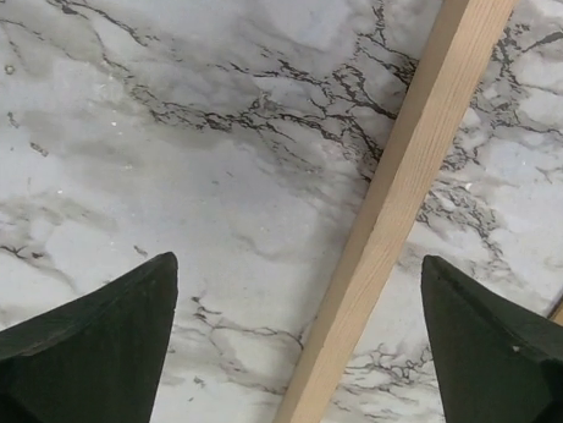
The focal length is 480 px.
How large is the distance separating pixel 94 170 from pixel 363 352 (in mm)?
151

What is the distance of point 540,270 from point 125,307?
0.189 meters

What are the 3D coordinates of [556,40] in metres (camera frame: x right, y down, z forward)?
(0.098, -0.061, 0.162)

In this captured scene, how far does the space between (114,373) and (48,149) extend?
0.337 ft

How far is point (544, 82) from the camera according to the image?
16.9 centimetres

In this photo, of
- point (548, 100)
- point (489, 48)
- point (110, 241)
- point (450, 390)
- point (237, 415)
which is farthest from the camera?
point (237, 415)

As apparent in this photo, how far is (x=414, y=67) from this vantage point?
0.166m

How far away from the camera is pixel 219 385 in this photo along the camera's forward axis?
247 millimetres

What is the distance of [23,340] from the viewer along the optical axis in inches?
3.42

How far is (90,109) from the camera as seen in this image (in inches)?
6.71

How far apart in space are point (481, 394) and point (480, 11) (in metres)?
0.115

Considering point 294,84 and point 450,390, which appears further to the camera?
point 294,84

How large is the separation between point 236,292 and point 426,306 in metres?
0.099

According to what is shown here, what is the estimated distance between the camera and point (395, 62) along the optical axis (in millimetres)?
165

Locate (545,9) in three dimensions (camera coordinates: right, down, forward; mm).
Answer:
(91, -70, 156)

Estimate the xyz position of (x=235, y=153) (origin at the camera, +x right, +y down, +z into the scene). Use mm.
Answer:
(-17, -22, 181)

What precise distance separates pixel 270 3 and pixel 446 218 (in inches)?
4.38

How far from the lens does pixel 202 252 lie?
0.204 m

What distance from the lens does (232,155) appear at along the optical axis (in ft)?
0.595

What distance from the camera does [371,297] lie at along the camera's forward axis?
8.18 inches

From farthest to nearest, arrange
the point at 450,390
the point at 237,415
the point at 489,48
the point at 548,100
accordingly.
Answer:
the point at 237,415 → the point at 548,100 → the point at 489,48 → the point at 450,390

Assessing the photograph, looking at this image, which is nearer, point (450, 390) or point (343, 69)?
point (450, 390)
